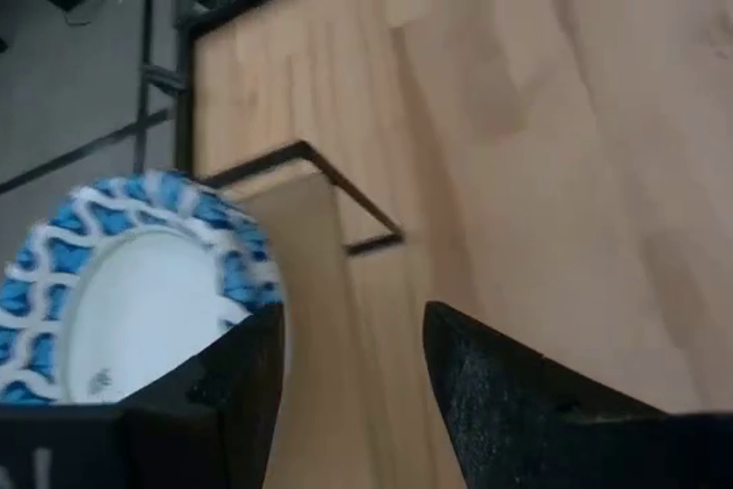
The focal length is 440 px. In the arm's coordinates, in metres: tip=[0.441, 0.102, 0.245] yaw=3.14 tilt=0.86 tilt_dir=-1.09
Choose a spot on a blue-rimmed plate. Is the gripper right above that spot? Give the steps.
Blue-rimmed plate: at (143, 272)
Where the gripper would land: (505, 389)
Offset right in the picture ≈ -0.164 m
Offset up in the picture ≈ 0.060 m
Picture right, in the arm's axes = (cos(yaw), sin(yaw)) = (cos(3.14), sin(3.14)) = (-1.000, 0.002)
Picture up, in the arm's axes = (-sin(yaw), cos(yaw)) = (-0.002, -1.000)
Move = offset right × picture right + offset up × picture up = -0.164 × (-1.000, 0.002) + 0.060 × (-0.002, -1.000) = (0.164, -0.060) m
New position = tip + move = (0.441, 0.102) + (0.164, -0.060) = (0.605, 0.042) m
Distance to move = √(0.164² + (-0.060)²) = 0.175 m
Lined up (within 0.02 m)? 0.175 ≥ 0.02, so no
